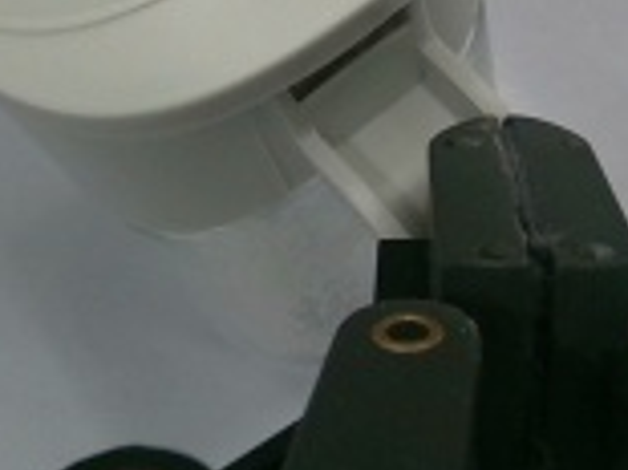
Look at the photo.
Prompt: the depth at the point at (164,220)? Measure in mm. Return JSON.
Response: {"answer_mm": 136}

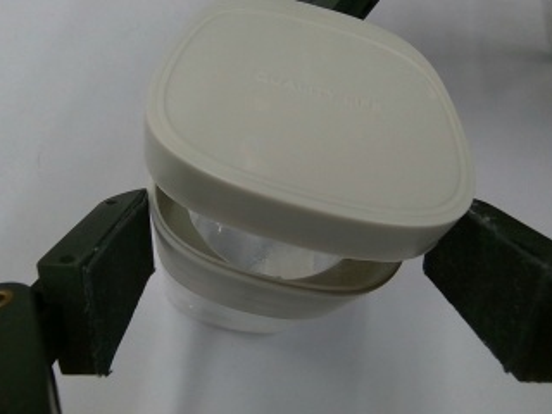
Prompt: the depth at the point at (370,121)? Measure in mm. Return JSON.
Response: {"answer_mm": 84}

